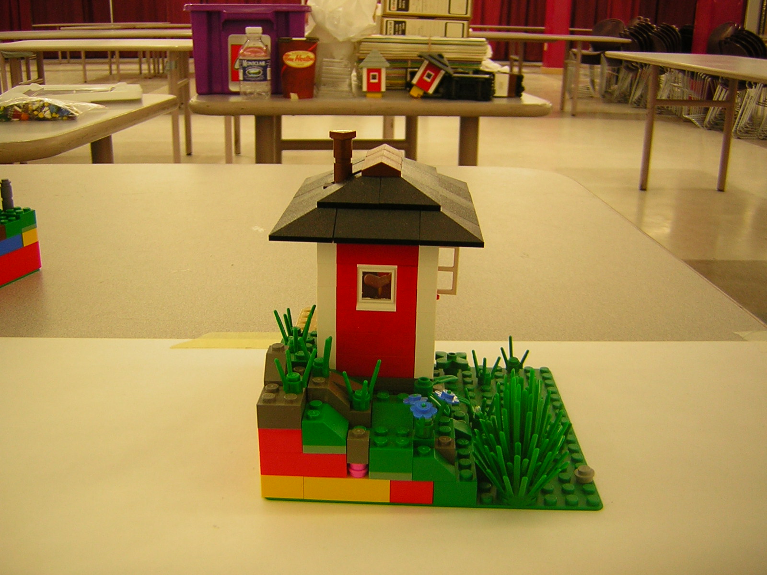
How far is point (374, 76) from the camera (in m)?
1.651
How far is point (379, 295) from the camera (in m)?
0.281
